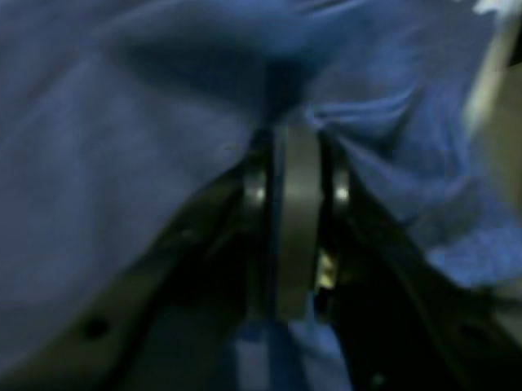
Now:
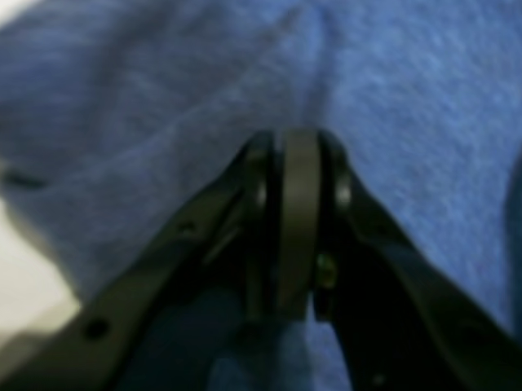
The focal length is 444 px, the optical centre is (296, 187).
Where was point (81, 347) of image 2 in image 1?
on the gripper
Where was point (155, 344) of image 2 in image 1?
on the gripper
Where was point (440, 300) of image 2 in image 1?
on the gripper
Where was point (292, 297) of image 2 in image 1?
on the gripper
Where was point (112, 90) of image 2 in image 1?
out of view
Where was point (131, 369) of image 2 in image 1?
on the gripper
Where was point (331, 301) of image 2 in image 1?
on the gripper
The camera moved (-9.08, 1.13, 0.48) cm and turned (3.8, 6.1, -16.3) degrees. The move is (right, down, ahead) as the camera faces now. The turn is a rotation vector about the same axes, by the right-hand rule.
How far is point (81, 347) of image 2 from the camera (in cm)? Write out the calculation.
In image 1: it moves with the camera, so can't triangulate
Depth ≈ 5.8 cm
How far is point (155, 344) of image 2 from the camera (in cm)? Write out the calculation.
In image 1: it moves with the camera, so can't triangulate
Depth ≈ 6.5 cm
